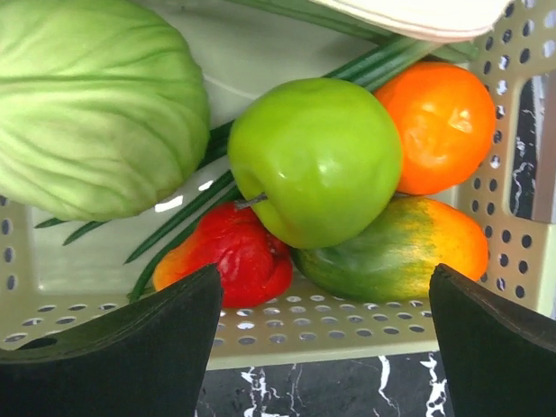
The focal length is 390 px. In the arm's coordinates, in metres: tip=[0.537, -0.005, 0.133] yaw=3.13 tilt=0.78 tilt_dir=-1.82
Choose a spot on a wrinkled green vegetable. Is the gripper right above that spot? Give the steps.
Wrinkled green vegetable: pixel (77, 104)
Going straight down, the gripper lands at: (307, 252)
Offset right in the image ≈ -0.086 m
Offset up in the image ≈ 0.061 m
Image right, in the arm's axes = (cos(yaw), sin(yaw)) = (cos(3.13), sin(3.13)) = (-1.000, 0.012)
Image up, in the arm's axes = (-sin(yaw), cos(yaw)) = (-0.012, -1.000)
Move = offset right × image right + offset up × image up = -0.086 × (-1.000, 0.012) + 0.061 × (-0.012, -1.000) = (0.085, -0.062) m
Target = tip + move = (0.537, -0.005) + (0.085, -0.062) = (0.622, -0.067) m
Distance to move = √(0.085² + (-0.062)²) = 0.105 m
Lined up (within 0.02 m)? 0.105 ≥ 0.02, so no
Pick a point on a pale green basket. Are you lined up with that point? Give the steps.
Pale green basket: pixel (30, 285)
Going straight down, the gripper lands at: (307, 252)
Offset right in the image ≈ -0.144 m
Offset up in the image ≈ -0.026 m
Image right, in the arm's axes = (cos(yaw), sin(yaw)) = (cos(3.13), sin(3.13)) = (-1.000, 0.012)
Image up, in the arm's axes = (-sin(yaw), cos(yaw)) = (-0.012, -1.000)
Move = offset right × image right + offset up × image up = -0.144 × (-1.000, 0.012) + (-0.026) × (-0.012, -1.000) = (0.144, 0.024) m
Target = tip + move = (0.537, -0.005) + (0.144, 0.024) = (0.681, 0.019) m
Distance to move = √(0.144² + 0.024²) = 0.146 m
Lined up (within 0.02 m)? 0.146 ≥ 0.02, so no
